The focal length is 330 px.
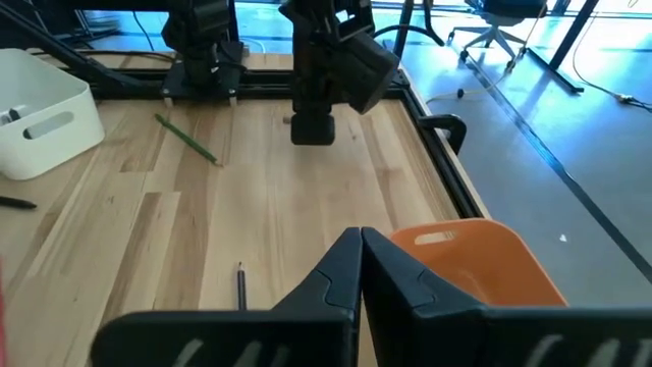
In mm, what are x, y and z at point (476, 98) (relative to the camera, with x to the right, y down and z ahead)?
(1044, -618, 2386)

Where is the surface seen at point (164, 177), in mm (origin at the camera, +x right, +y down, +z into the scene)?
(-224, -8, 440)

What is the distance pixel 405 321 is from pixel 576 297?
1679 mm

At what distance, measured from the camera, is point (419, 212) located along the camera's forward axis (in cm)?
43.6

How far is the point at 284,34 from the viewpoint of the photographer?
2.777m

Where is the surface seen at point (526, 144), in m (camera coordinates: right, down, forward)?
(1.209, -0.245, 2.047)

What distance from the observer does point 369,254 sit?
0.282ft

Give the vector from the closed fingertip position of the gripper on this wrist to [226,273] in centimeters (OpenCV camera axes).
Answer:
(-12.4, 7.8, 24.4)

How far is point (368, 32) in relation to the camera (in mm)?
399

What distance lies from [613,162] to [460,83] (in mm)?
1108

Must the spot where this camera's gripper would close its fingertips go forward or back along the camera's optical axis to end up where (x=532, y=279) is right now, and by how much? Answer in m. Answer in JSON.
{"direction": "forward", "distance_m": 0.189}

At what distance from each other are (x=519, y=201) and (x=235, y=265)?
67.45 inches

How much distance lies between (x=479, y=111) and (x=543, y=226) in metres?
0.981

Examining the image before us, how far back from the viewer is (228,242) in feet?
1.248

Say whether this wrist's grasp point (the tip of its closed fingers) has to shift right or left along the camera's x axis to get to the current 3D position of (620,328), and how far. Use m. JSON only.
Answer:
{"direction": "right", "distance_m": 0.020}

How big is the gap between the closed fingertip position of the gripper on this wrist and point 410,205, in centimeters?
34.7

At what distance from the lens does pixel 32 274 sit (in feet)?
1.091

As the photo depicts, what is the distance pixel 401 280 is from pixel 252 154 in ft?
1.453

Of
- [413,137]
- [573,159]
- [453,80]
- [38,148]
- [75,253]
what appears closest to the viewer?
[75,253]

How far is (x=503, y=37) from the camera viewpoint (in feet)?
9.452

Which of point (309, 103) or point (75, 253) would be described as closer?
point (75, 253)

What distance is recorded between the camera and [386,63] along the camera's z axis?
0.395m

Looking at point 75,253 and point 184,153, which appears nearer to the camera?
point 75,253

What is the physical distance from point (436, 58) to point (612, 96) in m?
1.393

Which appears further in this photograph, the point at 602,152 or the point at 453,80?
the point at 453,80

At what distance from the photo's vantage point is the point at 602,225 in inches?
63.92

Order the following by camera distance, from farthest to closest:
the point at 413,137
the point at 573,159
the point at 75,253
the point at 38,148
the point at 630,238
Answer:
the point at 573,159, the point at 630,238, the point at 413,137, the point at 38,148, the point at 75,253
